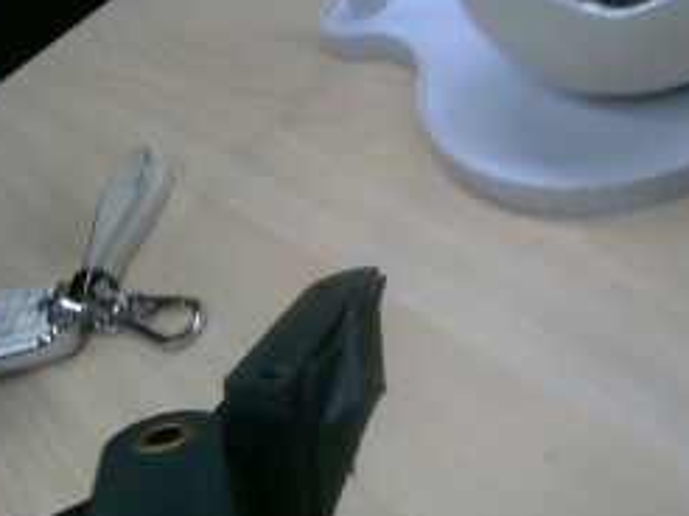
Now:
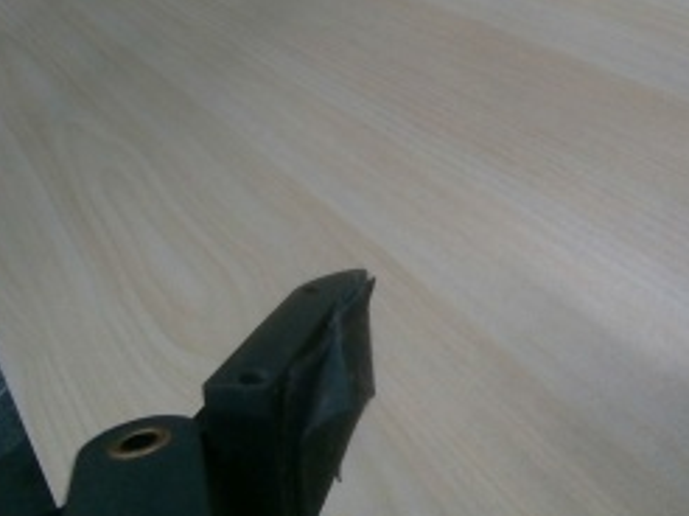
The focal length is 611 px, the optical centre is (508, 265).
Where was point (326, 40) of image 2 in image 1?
[212, 278]
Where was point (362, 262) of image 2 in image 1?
hidden
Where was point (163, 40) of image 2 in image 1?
[59, 264]
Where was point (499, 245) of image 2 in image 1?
[355, 499]
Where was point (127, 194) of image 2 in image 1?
[14, 435]
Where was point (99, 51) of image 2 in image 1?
out of view
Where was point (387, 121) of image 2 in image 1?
hidden
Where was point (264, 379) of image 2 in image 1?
on the gripper
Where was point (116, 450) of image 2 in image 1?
on the gripper
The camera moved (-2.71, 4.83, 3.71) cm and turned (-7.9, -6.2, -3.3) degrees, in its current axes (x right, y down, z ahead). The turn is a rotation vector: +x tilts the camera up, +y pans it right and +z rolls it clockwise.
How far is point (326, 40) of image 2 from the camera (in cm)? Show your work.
In image 1: (212, 278)
Lens distortion: small
Corrected for the turn = (212, 278) rotated by (7.9, 6.2, 3.3) degrees = (290, 180)
Parallax in y = 180 − 40 = 140 px
Pixels from centre = 180 − 265 = -85 px
Depth = (focal length × move down − pixels from centre × move ahead) / parallax = (611 × 4.83 − (-85) × 3.71) / 140 = (2951.13 − (-315.35)) / 140 = 3266.48 / 140 = 23.3 cm
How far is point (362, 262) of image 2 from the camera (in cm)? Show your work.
In image 1: hidden, so can't triangulate
Depth ≈ 17.4 cm
